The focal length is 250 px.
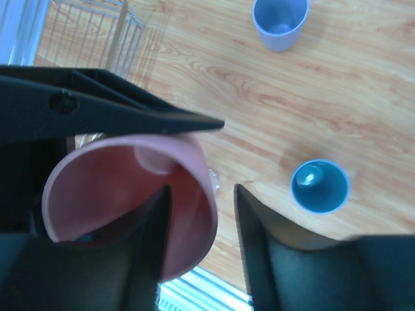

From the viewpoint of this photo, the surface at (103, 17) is 0.556 meters away.
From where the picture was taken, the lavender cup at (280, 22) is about 0.444 meters away.
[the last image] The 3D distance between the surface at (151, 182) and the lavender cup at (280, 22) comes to 0.403 meters.
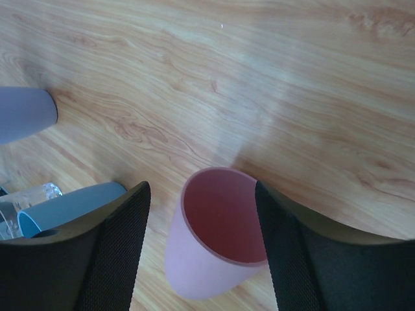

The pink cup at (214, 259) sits 0.138 meters from the camera.
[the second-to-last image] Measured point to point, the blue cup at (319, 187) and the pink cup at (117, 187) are 0.386 meters apart.
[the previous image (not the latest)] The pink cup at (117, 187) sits 0.167 meters from the camera.
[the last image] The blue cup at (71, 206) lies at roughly 0.261 meters from the camera.
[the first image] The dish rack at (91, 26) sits 0.565 meters from the camera.
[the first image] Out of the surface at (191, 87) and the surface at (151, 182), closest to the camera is the surface at (151, 182).
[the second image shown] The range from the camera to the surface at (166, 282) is 0.335 meters.
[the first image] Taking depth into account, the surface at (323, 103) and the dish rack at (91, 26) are 0.523 meters apart.
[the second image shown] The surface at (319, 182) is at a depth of 0.173 meters.
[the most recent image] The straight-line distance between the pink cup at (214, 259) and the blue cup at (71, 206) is 0.190 meters.
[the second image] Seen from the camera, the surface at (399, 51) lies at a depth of 0.127 meters.
